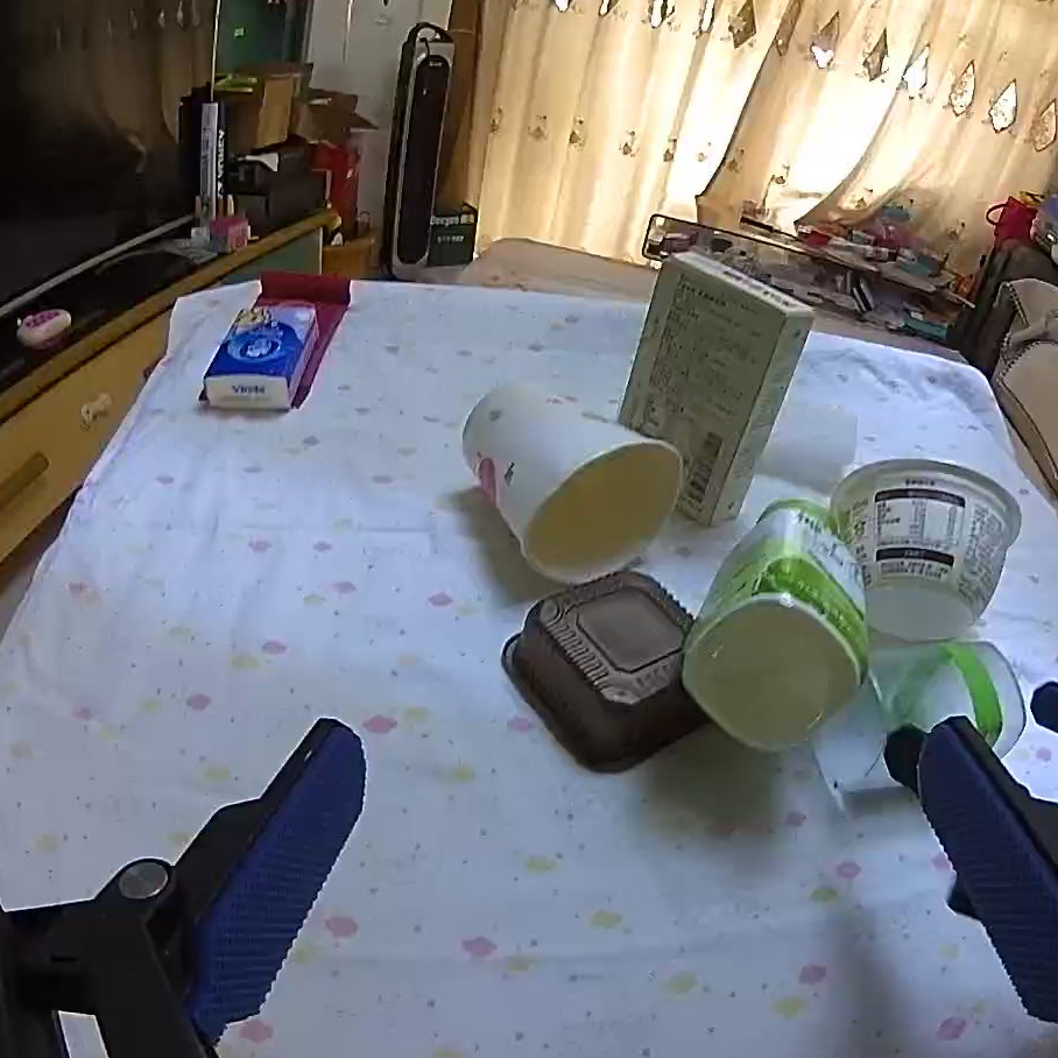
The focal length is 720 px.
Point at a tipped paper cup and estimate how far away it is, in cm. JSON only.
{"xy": [570, 493], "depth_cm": 28.4}
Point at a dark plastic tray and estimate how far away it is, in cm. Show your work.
Pixel: (604, 663)
Opposite edges: (565, 587), (660, 750)
Apparent size = sqrt((660 - 565)^2 + (750 - 587)^2) = 189 px
Physical size ≈ 7.0 cm
Depth = focal length * physical size / apparent size = 720 * 7.0 / 189 = 26.7 cm
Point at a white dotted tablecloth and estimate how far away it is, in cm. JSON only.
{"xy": [524, 993], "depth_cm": 17.7}
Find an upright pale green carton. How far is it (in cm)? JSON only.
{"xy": [717, 381], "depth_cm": 33.4}
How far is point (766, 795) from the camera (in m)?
0.248
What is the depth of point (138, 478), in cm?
30.6
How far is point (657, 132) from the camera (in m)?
2.532
